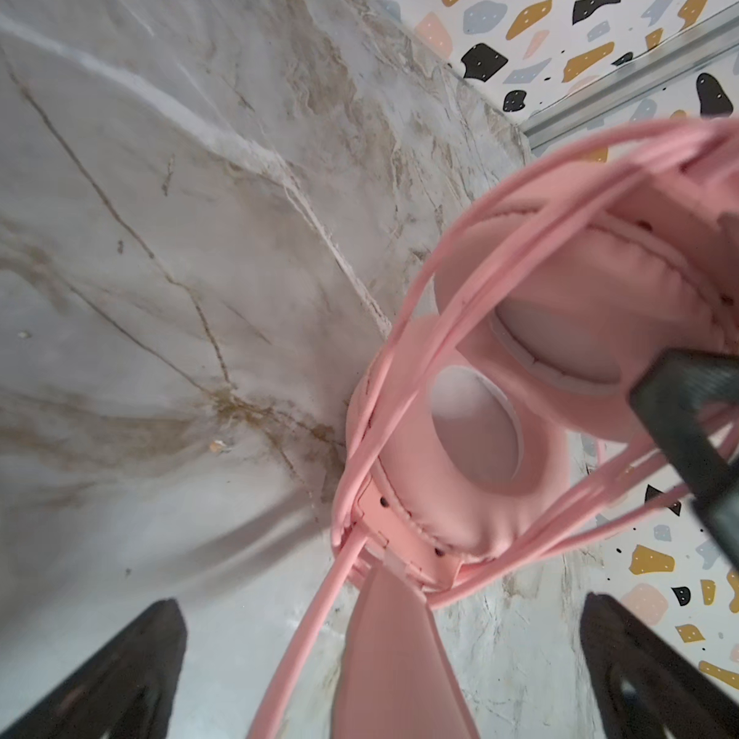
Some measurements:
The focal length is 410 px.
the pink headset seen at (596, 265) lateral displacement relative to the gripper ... 1.9 inches right
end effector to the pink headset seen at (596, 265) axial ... 1.3 inches
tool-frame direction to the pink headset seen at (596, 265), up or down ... up
